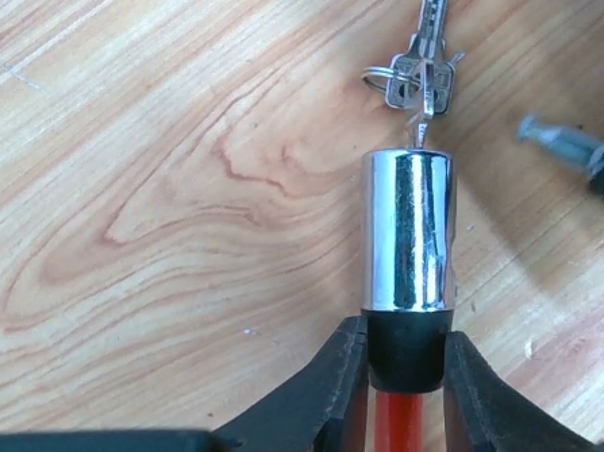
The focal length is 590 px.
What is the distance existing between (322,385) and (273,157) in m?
0.09

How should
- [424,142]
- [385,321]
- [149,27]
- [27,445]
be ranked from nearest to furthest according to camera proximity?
[27,445] < [385,321] < [424,142] < [149,27]

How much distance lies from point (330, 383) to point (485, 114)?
99mm

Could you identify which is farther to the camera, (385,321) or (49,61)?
(49,61)

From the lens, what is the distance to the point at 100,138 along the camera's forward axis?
185mm

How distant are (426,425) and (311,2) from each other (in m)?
0.13

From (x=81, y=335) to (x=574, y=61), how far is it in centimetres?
16.3

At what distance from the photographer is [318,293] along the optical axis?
0.548 feet

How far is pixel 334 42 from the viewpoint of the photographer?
0.17 meters

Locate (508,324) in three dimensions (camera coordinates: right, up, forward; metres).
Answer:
(0.058, -0.028, 0.155)

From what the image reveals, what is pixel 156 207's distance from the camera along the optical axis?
179 millimetres

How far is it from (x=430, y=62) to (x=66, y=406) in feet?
0.47

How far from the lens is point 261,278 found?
0.17m

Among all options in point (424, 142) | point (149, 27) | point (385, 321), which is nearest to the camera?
point (385, 321)

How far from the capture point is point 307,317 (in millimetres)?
167

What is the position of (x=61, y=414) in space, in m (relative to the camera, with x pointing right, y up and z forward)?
(-0.067, -0.054, 0.177)

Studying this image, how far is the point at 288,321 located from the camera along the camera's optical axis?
168 mm

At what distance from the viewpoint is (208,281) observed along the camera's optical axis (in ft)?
0.57

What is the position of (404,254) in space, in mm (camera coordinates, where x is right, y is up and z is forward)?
(25, -7, 138)

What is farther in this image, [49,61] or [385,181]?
[49,61]

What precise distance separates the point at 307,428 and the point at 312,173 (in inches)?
3.93

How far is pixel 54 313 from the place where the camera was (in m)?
0.18
